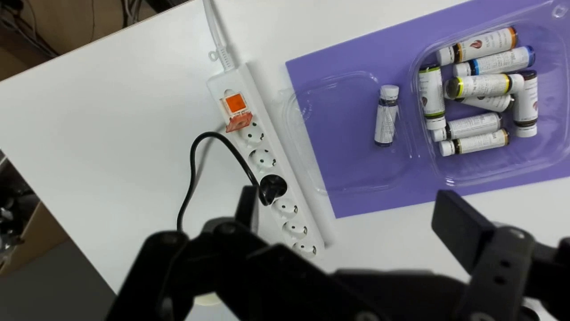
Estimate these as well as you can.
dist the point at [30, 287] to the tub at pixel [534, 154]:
142.6 cm
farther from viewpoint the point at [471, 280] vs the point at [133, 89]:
the point at [133, 89]
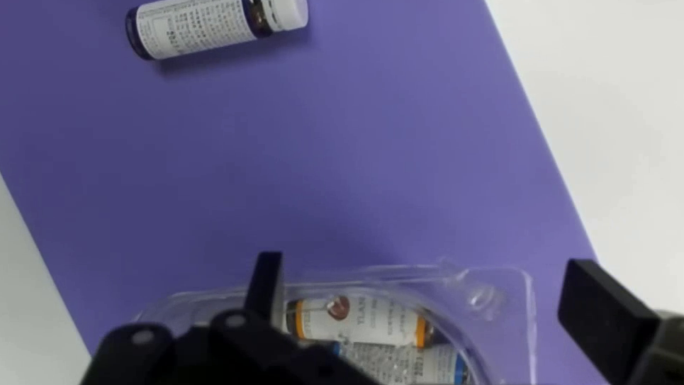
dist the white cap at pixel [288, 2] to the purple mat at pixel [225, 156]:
8.0 cm
